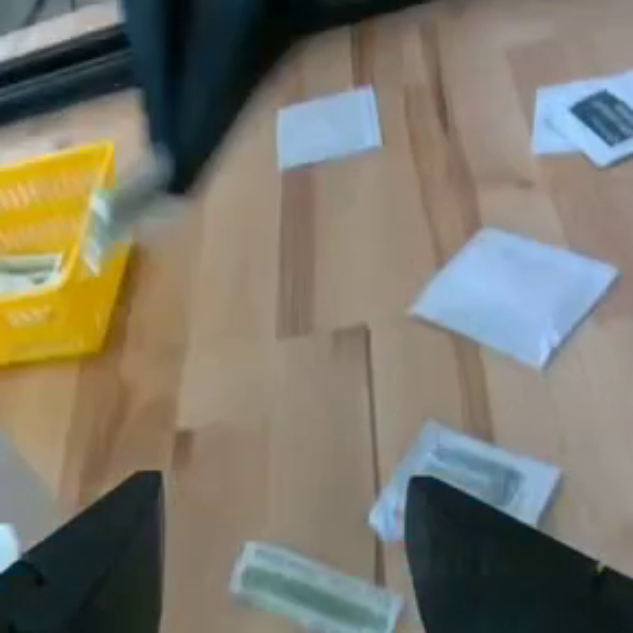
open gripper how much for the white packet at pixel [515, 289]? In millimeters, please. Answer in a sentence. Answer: For the white packet at pixel [515, 289], the width is 62 millimeters.
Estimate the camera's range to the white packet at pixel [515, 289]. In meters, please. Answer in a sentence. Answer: The white packet at pixel [515, 289] appears at a camera distance of 0.300 meters.
